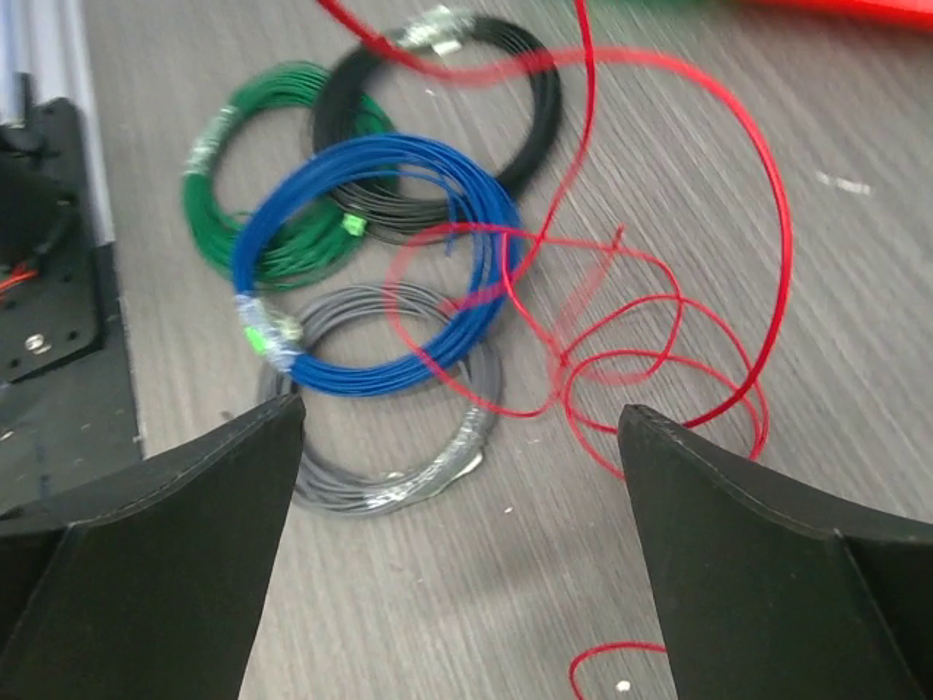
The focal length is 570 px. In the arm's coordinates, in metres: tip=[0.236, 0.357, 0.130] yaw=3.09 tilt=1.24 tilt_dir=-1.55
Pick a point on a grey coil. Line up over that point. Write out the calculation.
Grey coil: at (328, 487)
Where the gripper would land: (516, 478)
Gap right in the picture ~ -0.086 m
Gap up in the picture ~ -0.004 m
Picture right, in the arm's axes = (cos(yaw), sin(yaw)) = (cos(3.09), sin(3.09)) = (-0.999, 0.052)
Picture up, in the arm's axes = (-sin(yaw), cos(yaw)) = (-0.052, -0.999)
Move = gap right * picture right + gap up * picture up = -0.086 * (-0.999, 0.052) + (-0.004) * (-0.052, -0.999) = (0.086, 0.000) m
Goal = tip + move = (0.236, 0.357) + (0.086, 0.000) = (0.322, 0.357) m
Length of the move = sqrt(0.086**2 + 0.000**2) = 0.086 m
Lined up before the move (within 0.02 m)? 0.086 >= 0.02, so no
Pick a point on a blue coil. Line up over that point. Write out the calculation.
Blue coil: at (477, 200)
Where the gripper would land: (516, 478)
Gap right in the picture ~ -0.011 m
Gap up in the picture ~ 0.124 m
Picture right, in the arm's axes = (cos(yaw), sin(yaw)) = (cos(3.09), sin(3.09)) = (-0.999, 0.052)
Picture up, in the arm's axes = (-sin(yaw), cos(yaw)) = (-0.052, -0.999)
Move = gap right * picture right + gap up * picture up = -0.011 * (-0.999, 0.052) + 0.124 * (-0.052, -0.999) = (0.005, -0.124) m
Goal = tip + move = (0.236, 0.357) + (0.005, -0.124) = (0.241, 0.233) m
Length of the move = sqrt(0.005**2 + (-0.124)**2) = 0.124 m
Lined up before the move (within 0.02 m)? 0.124 >= 0.02, so no
